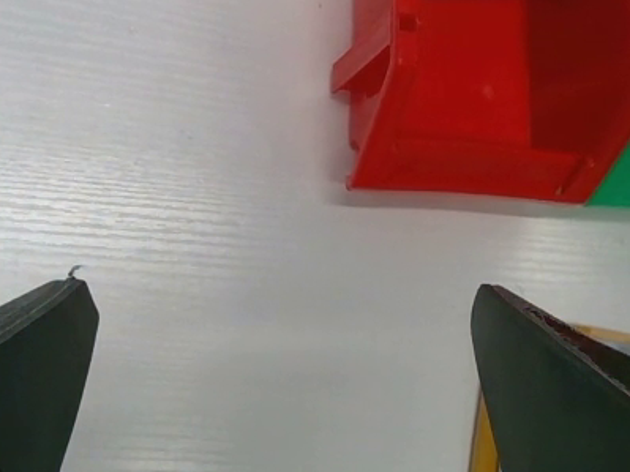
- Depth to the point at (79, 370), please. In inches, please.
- 5.6 in
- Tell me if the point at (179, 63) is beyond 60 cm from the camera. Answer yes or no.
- No
